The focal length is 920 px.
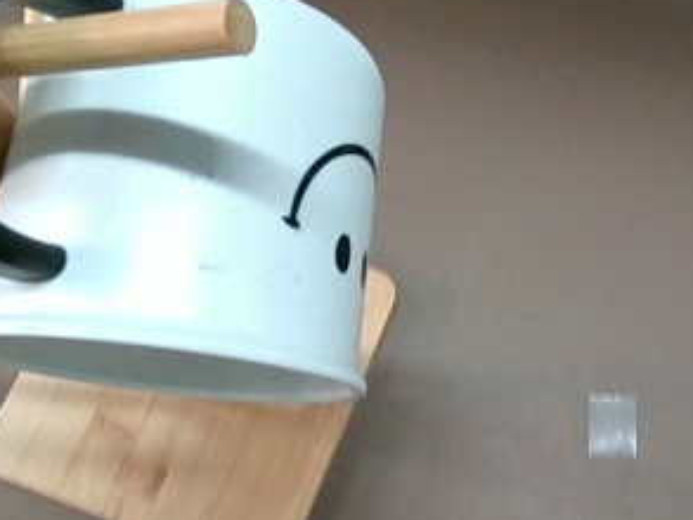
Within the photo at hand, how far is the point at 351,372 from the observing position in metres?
0.213

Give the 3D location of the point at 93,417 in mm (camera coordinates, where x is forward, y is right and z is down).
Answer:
(463, -121, 76)

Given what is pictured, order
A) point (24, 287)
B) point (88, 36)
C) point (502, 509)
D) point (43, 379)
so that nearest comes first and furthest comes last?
point (88, 36), point (24, 287), point (502, 509), point (43, 379)

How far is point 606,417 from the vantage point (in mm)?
451

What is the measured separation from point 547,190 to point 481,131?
5.1 centimetres

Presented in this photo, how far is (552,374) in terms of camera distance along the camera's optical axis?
46.1 centimetres

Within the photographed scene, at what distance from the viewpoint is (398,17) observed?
21.14 inches

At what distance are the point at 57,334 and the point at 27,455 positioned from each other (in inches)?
11.86

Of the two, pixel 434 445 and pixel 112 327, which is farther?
pixel 434 445

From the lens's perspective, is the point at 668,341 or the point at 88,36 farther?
the point at 668,341

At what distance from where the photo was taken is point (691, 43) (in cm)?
51.6

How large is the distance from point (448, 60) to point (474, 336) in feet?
0.541

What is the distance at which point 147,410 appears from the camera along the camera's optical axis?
0.462 meters

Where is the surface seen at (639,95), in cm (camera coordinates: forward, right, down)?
(50.8, 16.8, -9.4)

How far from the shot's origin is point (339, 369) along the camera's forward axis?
0.207 m

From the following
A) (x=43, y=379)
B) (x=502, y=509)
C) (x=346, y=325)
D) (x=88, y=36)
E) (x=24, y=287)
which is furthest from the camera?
(x=43, y=379)

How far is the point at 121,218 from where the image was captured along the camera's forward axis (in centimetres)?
19.2

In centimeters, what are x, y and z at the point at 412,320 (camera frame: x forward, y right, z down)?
(47.7, 3.5, 3.1)

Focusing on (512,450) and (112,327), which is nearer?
(112,327)

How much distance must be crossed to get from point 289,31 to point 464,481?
29.3 cm

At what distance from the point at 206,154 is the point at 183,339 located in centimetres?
4.0

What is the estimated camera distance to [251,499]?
0.444 m

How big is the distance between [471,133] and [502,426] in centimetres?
16.4
